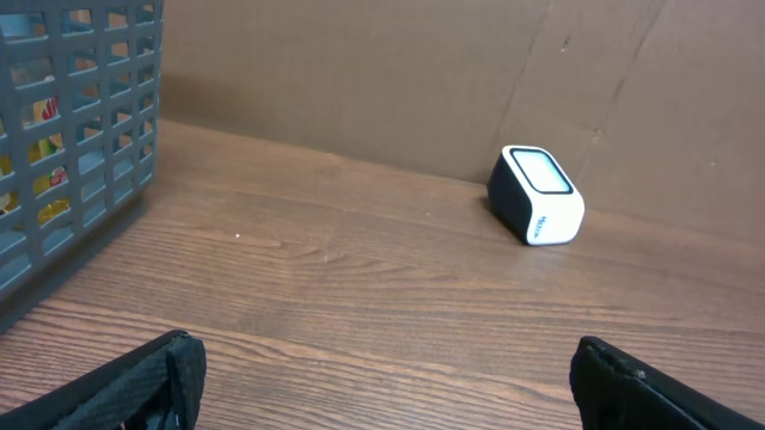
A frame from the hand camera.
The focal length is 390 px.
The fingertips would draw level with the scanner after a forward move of 0.37 meters.
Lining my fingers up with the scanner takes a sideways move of 0.19 meters to the right.
